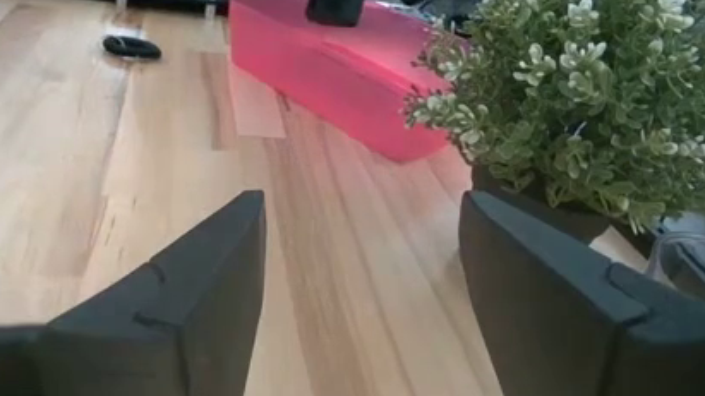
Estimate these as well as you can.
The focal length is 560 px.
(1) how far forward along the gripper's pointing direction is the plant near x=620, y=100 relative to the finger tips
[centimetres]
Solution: The plant near x=620, y=100 is 12.5 cm ahead.
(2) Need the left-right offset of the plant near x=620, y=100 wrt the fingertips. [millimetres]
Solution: Best guess: 117 mm to the right.
